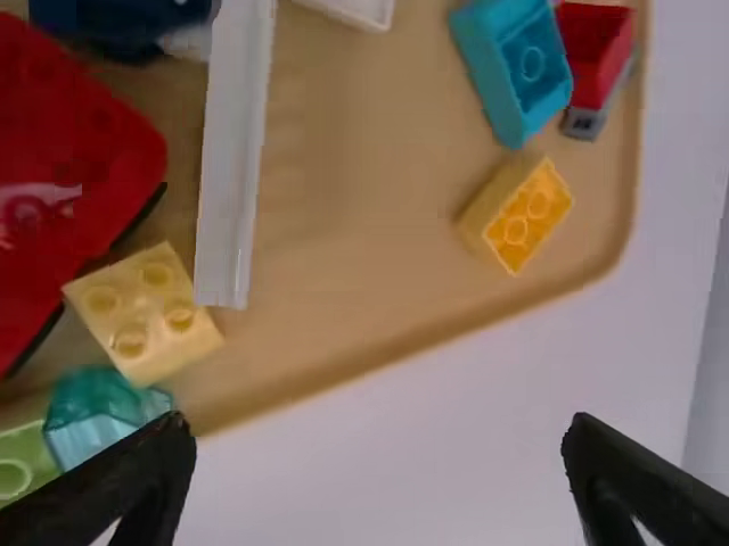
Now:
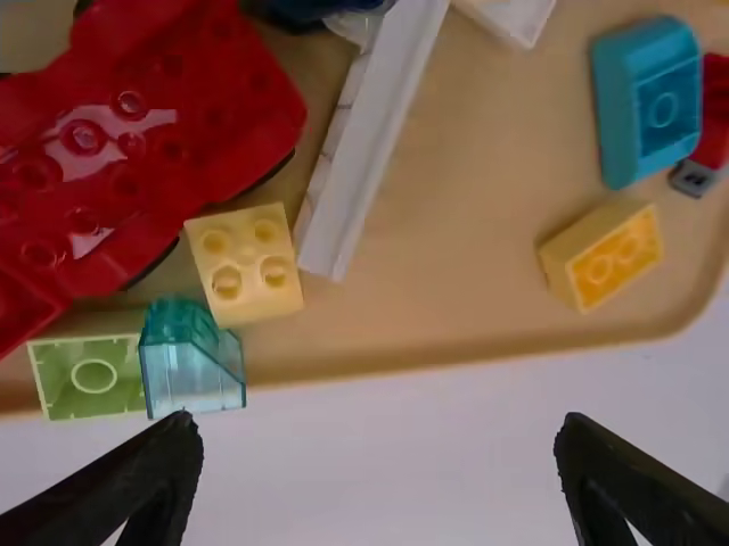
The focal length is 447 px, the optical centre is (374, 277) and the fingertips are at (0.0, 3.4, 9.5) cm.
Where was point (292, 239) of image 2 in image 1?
[190, 275]
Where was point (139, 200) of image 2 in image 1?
[3, 277]
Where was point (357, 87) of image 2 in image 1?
[204, 103]
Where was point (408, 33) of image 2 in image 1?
[242, 37]
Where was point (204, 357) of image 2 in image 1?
[124, 424]
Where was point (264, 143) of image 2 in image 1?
[125, 183]
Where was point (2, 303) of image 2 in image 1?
out of view
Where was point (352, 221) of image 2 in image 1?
[237, 242]
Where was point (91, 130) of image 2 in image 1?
out of view
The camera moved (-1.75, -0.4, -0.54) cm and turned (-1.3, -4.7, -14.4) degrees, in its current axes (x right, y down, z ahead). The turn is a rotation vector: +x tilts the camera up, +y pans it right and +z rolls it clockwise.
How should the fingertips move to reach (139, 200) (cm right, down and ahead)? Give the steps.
In image 1: (3, 277)
Lens distortion: small
Without the rotation = (3, 277) rotated by (1.3, 4.7, 14.4) degrees = (72, 185)
Disparity in x = 72 - 139 = -67 px
Pixels from centre = 72 - 374 = -302 px
Depth = (focal length * move right - pixels from centre * move ahead) / disparity = (447 * (-1.75) - (-302) * (-0.54)) / (-67) = (-782.25 - 163.08) / (-67) = -945.33 / (-67) = 14.1 cm
Right of the camera = (x - centre x) * depth / focal length = (139 - 374) * 14.1 / 447 = -7.4 cm
Down from the camera = (y - centre y) * depth / focal length = (200 - 277) * 14.1 / 447 = -2.4 cm
From the fingertips = (right, down, depth) - fingertips = (-7.4, -2.4, 14.1) - (0.0, 3.4, 9.5) = (-7.4, -5.8, 4.6) cm
If I closed now, would that point be between the fingertips? no
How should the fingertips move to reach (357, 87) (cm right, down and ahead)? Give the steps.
In image 1: (204, 103)
Lens distortion: small
Without the rotation = (204, 103) rotated by (1.3, 4.7, 14.4) degrees = (292, 64)
Disparity in x = 292 - 357 = -65 px
Pixels from centre = 292 - 374 = -82 px
Depth = (focal length * move right - pixels from centre * move ahead) / disparity = (447 * (-1.75) - (-82) * (-0.54)) / (-65) = (-782.25 - 44.28) / (-65) = -826.53 / (-65) = 12.7 cm
Right of the camera = (x - centre x) * depth / focal length = (357 - 374) * 12.7 / 447 = -0.5 cm
Down from the camera = (y - centre y) * depth / focal length = (87 - 277) * 12.7 / 447 = -5.4 cm
From the fingertips = (right, down, depth) - fingertips = (-0.5, -5.4, 12.7) - (0.0, 3.4, 9.5) = (-0.5, -8.8, 3.2) cm
If I closed now, would that point be between the fingertips? no
